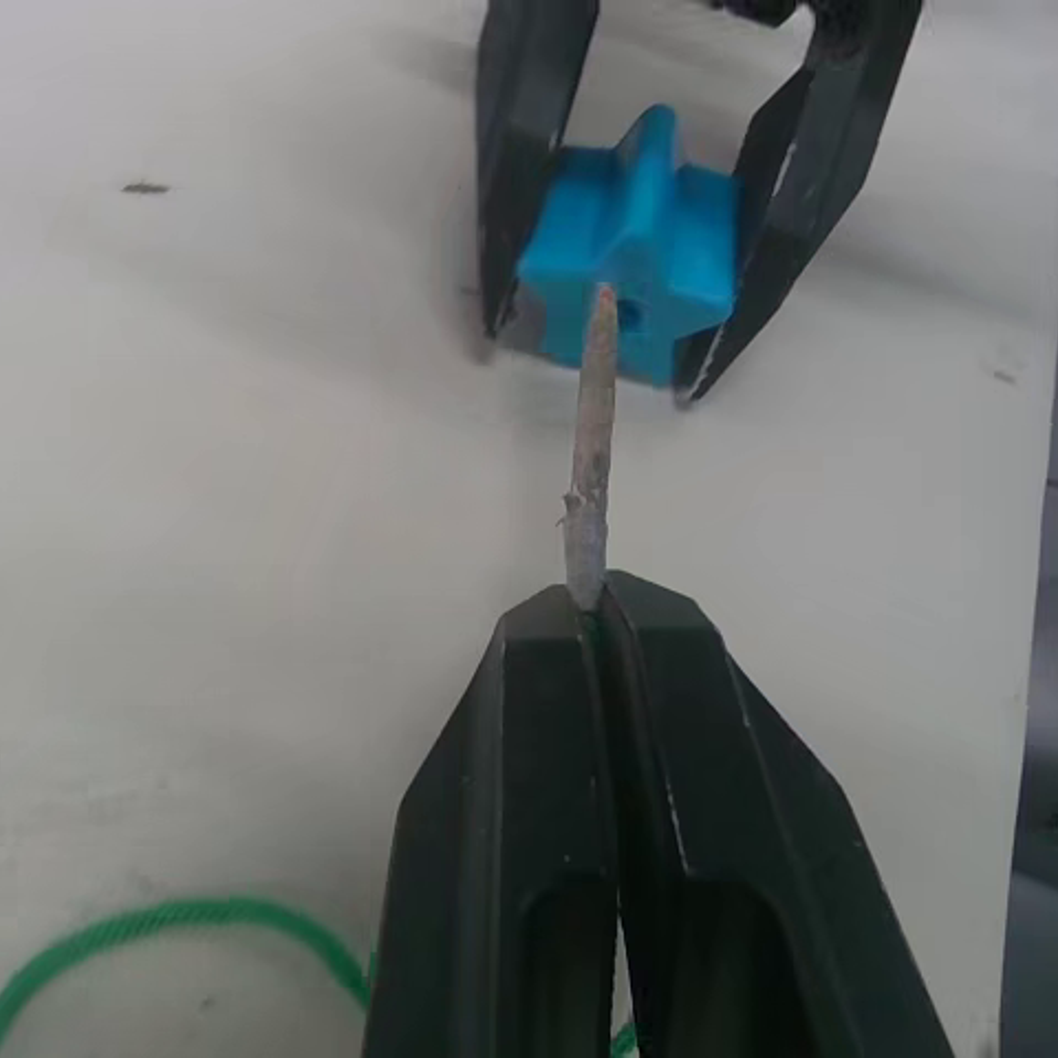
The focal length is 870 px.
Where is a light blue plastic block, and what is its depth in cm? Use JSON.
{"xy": [640, 221], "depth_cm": 12.6}
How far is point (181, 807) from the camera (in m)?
0.106
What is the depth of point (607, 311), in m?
0.131
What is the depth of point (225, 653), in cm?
11.5
